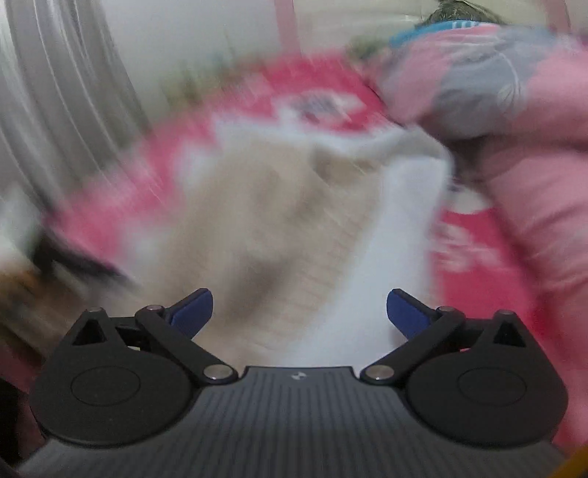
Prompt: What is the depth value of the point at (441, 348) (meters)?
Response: ~0.074 m

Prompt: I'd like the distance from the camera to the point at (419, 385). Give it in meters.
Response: ~0.055 m

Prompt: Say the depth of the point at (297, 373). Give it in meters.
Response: ~0.063 m

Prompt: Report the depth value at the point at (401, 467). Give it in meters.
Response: ~0.035 m

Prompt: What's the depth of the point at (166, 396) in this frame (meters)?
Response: ~0.050 m

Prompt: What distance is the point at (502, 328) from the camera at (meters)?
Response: ~0.076 m

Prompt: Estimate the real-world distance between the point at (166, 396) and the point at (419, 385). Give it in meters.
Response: ~0.059 m

